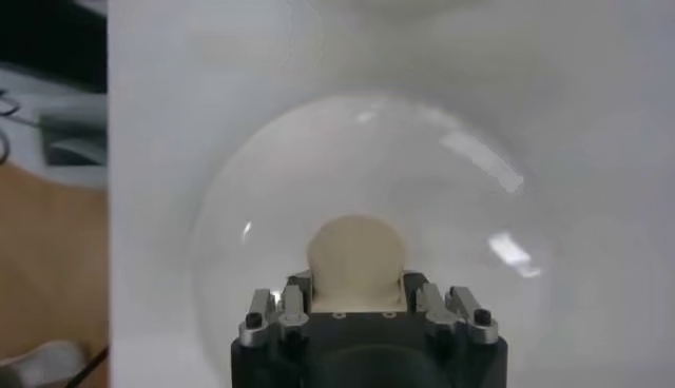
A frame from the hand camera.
(1) Depth to the spot at (146, 285), please. Reply in plain English.
Solution: That's 30.9 centimetres.
(2) Depth to the spot at (309, 116), please. Reply in plain English.
Solution: That's 30.0 centimetres.
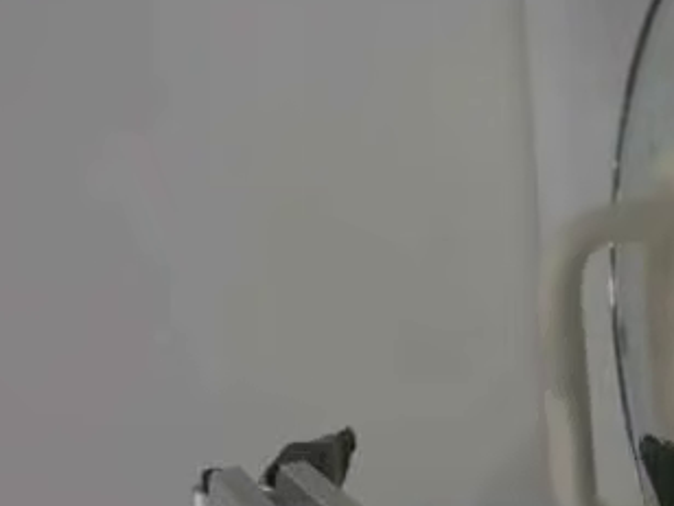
(3) Depth to the spot at (117, 202), please. Reply in plain English.
Solution: That's 61.9 centimetres.
(4) Depth to the spot at (285, 248), please. Reply in plain English.
Solution: That's 60.6 centimetres.
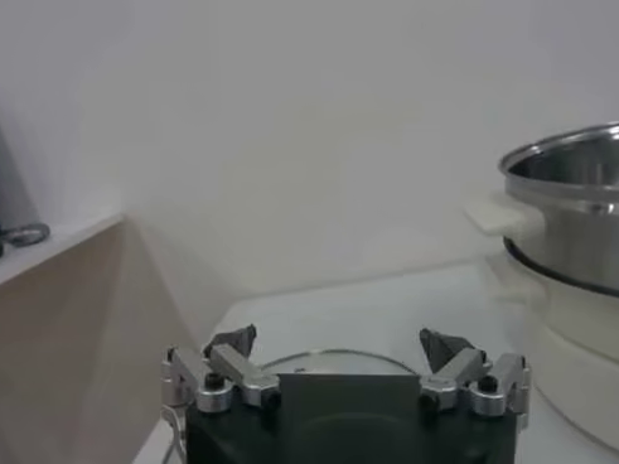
(5) Depth to the spot at (230, 139), please. Reply in plain English.
Solution: That's 71.6 centimetres.
(6) Depth to the spot at (222, 269), please. Reply in plain English.
Solution: That's 79.0 centimetres.
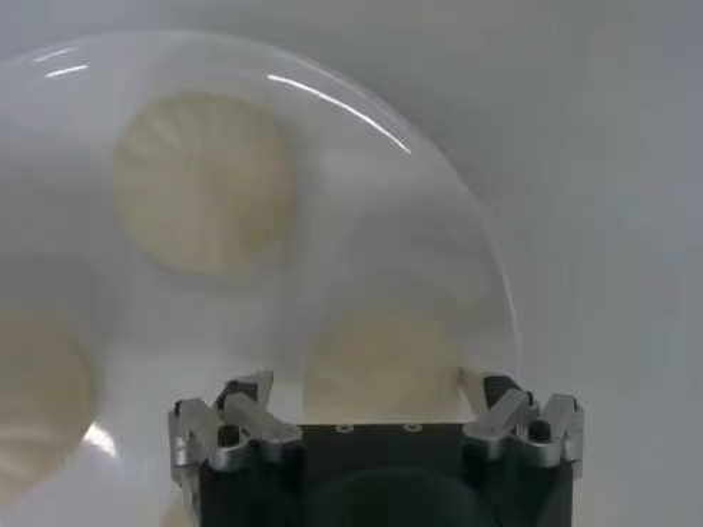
(7) Depth to the spot at (198, 86), please. Reply in plain English.
Solution: That's 21.7 centimetres.
(8) Depth to the spot at (2, 300), please. Reply in plain English.
Solution: That's 20.5 centimetres.
